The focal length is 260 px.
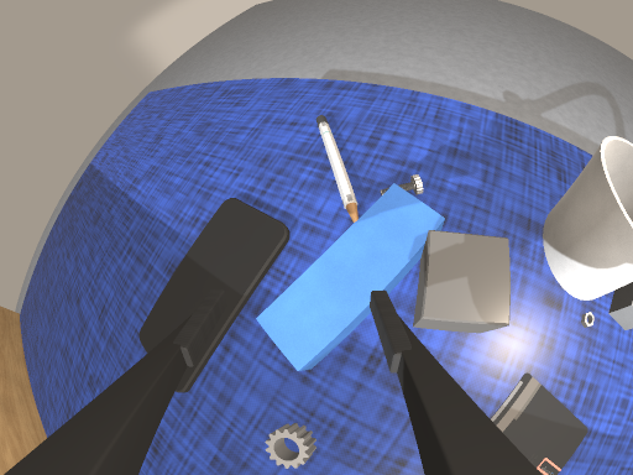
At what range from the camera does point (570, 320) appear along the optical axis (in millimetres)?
106

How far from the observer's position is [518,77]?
1.123 m

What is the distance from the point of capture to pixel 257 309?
0.174 m

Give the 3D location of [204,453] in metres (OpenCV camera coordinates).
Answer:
(-0.084, 0.163, 0.133)

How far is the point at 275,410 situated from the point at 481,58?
2183 mm

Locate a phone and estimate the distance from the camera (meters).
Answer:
[216, 265], 0.189 meters

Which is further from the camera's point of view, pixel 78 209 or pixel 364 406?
pixel 78 209

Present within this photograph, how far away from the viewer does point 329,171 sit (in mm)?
209

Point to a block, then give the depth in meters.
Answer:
(464, 283), 0.104 meters

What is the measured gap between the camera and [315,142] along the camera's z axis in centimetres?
22.8

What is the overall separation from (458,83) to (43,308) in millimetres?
1979

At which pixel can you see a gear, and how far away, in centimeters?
[282,449], 12.1 centimeters

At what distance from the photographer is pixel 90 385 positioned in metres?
0.183

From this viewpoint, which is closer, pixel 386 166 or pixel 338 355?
pixel 338 355

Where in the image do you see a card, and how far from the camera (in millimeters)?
(531,416), 91 millimeters

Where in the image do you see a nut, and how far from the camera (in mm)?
(585,319), 98 mm

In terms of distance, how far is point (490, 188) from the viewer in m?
0.163

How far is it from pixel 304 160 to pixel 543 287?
0.709 feet

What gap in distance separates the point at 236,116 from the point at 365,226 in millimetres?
239

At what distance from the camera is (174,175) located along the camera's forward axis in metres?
0.275

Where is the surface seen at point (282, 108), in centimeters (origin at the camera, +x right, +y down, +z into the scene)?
(-3.9, -14.9, 27.0)

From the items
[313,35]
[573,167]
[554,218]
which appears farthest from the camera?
[313,35]

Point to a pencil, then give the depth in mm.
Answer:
(338, 168), 196 mm
